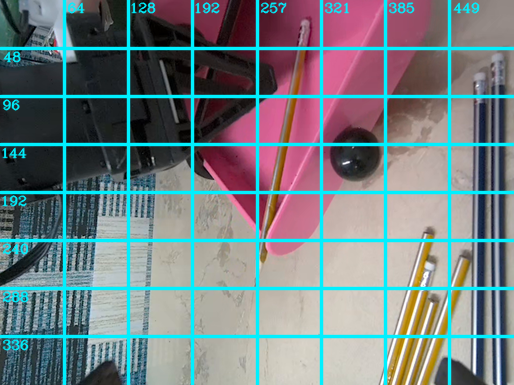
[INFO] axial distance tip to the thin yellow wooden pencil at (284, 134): 18.5 cm
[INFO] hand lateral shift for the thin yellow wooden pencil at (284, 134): right 0.3 cm
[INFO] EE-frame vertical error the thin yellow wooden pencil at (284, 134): up 1.4 cm
